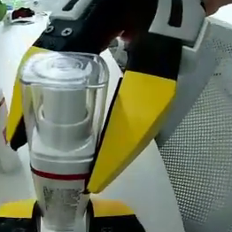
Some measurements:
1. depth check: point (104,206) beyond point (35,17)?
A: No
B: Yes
A
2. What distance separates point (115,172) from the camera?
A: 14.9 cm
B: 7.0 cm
B
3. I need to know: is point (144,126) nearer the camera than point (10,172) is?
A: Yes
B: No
A
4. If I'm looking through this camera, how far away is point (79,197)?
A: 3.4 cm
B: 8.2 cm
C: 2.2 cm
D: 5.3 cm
B
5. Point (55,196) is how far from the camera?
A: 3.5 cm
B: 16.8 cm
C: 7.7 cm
C
